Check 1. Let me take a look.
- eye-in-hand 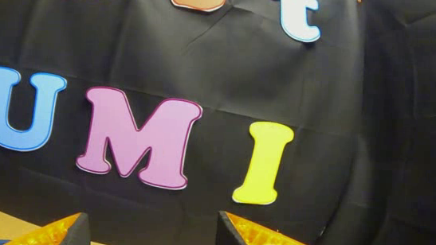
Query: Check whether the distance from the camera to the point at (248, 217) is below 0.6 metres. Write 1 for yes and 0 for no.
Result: 0
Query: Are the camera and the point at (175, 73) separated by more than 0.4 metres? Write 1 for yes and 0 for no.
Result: 1
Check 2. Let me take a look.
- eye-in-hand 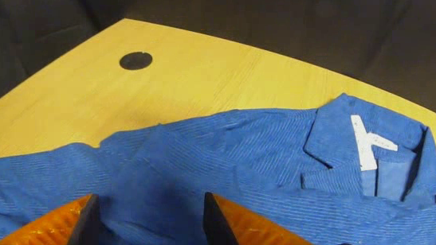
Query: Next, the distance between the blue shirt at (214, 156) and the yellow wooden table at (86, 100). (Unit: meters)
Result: ~0.193 metres.
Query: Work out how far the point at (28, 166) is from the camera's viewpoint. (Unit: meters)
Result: ~0.227 metres.
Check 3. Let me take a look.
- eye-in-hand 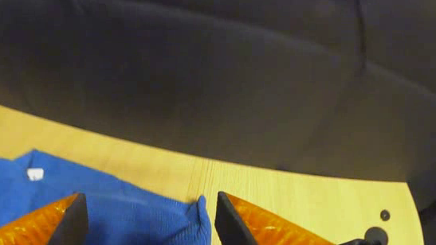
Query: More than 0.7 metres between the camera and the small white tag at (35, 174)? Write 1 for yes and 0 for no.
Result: 0
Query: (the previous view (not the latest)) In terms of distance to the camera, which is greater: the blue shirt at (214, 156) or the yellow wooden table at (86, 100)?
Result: The yellow wooden table.
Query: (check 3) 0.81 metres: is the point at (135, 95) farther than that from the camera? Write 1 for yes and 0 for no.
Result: 0
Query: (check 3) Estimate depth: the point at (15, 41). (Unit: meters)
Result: ~0.265 metres.
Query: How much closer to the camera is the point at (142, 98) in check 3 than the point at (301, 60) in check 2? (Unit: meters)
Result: 0.101 metres.
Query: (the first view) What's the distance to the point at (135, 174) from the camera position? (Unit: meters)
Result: ~0.761 metres.
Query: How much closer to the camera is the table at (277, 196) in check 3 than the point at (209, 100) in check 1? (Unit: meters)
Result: 0.451 metres.
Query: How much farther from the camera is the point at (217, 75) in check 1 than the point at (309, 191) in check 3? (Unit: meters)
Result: 0.442 metres.
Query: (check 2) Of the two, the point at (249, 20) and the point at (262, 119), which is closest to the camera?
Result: The point at (262, 119).
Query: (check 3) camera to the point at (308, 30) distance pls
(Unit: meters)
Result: ~0.244 metres.
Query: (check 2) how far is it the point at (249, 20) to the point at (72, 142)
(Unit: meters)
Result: ~0.349 metres.
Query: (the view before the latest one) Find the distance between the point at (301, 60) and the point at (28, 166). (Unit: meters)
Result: ~0.452 metres.
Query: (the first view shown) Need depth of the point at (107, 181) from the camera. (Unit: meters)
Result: ~0.743 metres.
